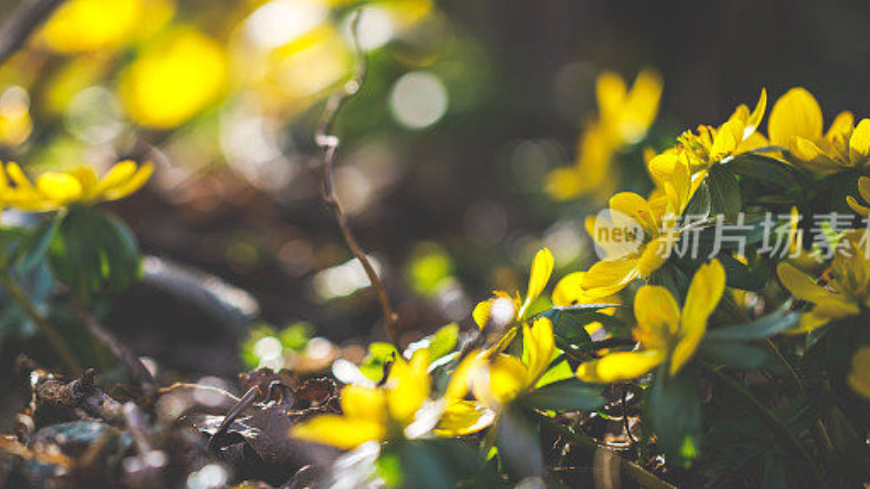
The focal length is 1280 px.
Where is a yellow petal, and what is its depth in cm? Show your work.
Pixel: (338, 430)
Opposite edges: (291, 430), (384, 432)
Span in the image = sqrt((384 - 291)^2 + (432 - 430)^2) = 93 px
Physical span ≈ 1.9 cm
Distance from the camera = focal length * physical span / span in the image = 1280 * 1.9 / 93 = 26.2 cm
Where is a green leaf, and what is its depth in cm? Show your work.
Pixel: (564, 398)
Opposite edges: (519, 399), (605, 396)
Span in the image = sqrt((605 - 519)^2 + (399 - 396)^2) = 86 px
Physical span ≈ 1.8 cm
Distance from the camera = focal length * physical span / span in the image = 1280 * 1.8 / 86 = 26.8 cm
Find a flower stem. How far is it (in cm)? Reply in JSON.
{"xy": [636, 472], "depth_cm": 28.6}
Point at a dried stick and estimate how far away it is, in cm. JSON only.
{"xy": [46, 5], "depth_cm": 46.5}
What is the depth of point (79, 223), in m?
0.338
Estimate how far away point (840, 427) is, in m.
0.283
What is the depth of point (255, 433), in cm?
31.9
